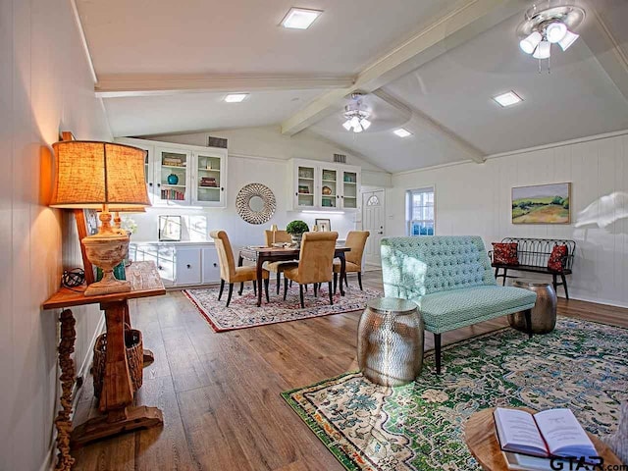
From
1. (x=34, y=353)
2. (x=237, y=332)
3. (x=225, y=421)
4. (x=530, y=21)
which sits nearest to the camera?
(x=34, y=353)

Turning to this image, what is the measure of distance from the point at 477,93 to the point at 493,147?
1.69 metres

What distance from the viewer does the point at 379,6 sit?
8.96 ft

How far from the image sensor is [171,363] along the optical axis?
2553 mm

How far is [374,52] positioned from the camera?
364cm

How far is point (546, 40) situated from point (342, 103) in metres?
2.93

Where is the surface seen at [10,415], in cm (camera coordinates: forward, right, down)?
(102, -95, 56)

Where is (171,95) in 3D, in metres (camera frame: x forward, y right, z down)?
(3.56, -1.57, -1.54)

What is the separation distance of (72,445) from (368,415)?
1531 millimetres

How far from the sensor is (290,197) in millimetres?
6559

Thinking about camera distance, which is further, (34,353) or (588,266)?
(588,266)

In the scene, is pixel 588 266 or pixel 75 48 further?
pixel 588 266

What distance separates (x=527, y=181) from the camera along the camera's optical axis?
17.9 feet

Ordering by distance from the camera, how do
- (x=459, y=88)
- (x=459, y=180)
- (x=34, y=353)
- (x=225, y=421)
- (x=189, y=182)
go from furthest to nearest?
(x=459, y=180) → (x=189, y=182) → (x=459, y=88) → (x=225, y=421) → (x=34, y=353)

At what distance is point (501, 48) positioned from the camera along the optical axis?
11.4 feet

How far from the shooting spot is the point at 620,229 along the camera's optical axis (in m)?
4.45

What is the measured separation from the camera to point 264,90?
12.6 feet

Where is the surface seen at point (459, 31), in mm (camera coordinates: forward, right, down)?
(2994, 1346, -1880)

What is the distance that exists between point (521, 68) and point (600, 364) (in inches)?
123

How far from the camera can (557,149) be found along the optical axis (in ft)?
16.6

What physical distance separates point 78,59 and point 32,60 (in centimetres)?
121

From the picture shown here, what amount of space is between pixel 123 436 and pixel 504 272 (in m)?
5.54

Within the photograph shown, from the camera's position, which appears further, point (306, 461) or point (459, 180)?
point (459, 180)
